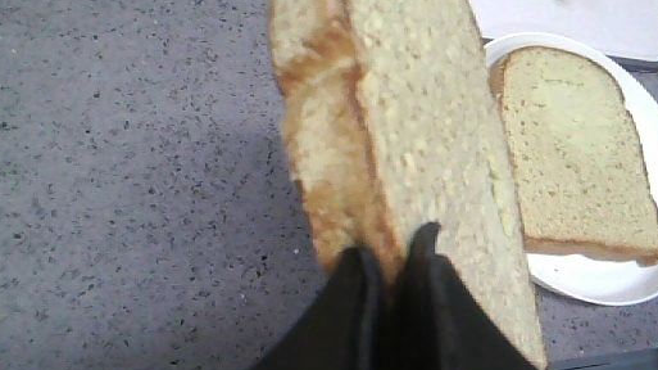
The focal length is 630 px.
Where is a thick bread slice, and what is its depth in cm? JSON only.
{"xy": [586, 202], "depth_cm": 36.5}
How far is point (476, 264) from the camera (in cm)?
14.6
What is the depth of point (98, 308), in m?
0.264
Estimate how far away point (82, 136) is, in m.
0.292
